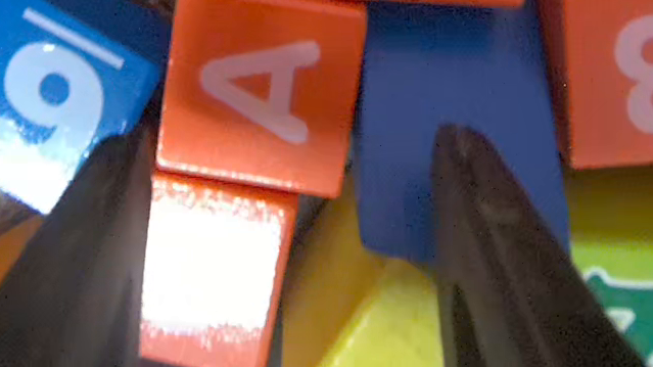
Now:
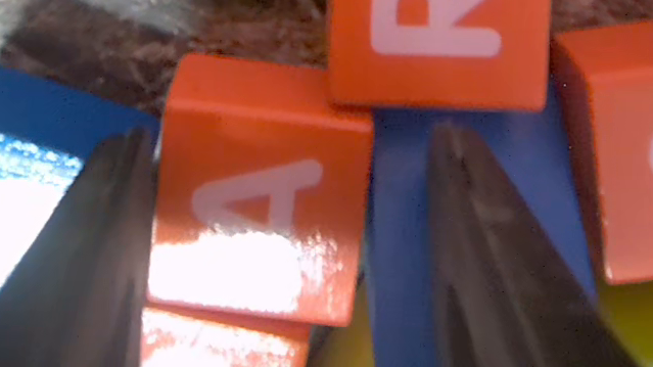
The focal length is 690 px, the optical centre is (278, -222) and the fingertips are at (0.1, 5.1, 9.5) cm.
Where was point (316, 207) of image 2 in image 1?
[312, 84]
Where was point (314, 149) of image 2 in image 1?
[312, 33]
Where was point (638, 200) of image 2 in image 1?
[602, 92]
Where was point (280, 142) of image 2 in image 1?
[281, 25]
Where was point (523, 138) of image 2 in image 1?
[502, 33]
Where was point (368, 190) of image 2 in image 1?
[360, 71]
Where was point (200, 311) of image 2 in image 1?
[202, 178]
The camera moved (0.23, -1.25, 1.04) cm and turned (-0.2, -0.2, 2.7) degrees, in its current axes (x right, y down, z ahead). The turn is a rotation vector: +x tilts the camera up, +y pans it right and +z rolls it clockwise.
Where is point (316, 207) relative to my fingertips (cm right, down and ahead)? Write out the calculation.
In image 1: (312, 84)
Lens distortion: small
Without the rotation = (312, 84) rotated by (0.2, 0.2, -2.7) degrees = (329, 79)
Parallax in y = 79 - 207 = -128 px
Pixels from centre = 79 - (-222) = 301 px
Depth = (focal length · move down - pixels from centre · move ahead) / parallax = (690 · (-1.25) - 301 · 1.04) / (-128) = (-862.5 - 313.04) / (-128) = -1175.54 / (-128) = 9.2 cm
Right of the camera ≈ 0.5 cm
Down from the camera ≈ 5.3 cm
From the fingertips = (right, down, depth) - fingertips = (0.5, 5.3, 9.2) - (0.1, 5.1, 9.5) = (0.4, 0.2, -0.3) cm
If I closed now, would that point be between the fingertips? yes
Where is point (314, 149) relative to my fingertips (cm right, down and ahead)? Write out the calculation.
In image 1: (312, 33)
Lens distortion: small
Without the rotation = (312, 33) rotated by (0.2, 0.2, -2.7) degrees = (326, 28)
Parallax in y = 28 - 149 = -121 px
Pixels from centre = 28 - (-222) = 250 px
Depth = (focal length · move down - pixels from centre · move ahead) / parallax = (690 · (-1.25) - 250 · 1.04) / (-121) = (-862.5 - 260) / (-121) = -1122.5 / (-121) = 9.3 cm
Right of the camera ≈ 0.5 cm
Down from the camera ≈ 4.6 cm
From the fingertips = (right, down, depth) - fingertips = (0.5, 4.6, 9.3) - (0.1, 5.1, 9.5) = (0.4, -0.5, -0.2) cm
If I closed now, would that point be between the fingertips? yes
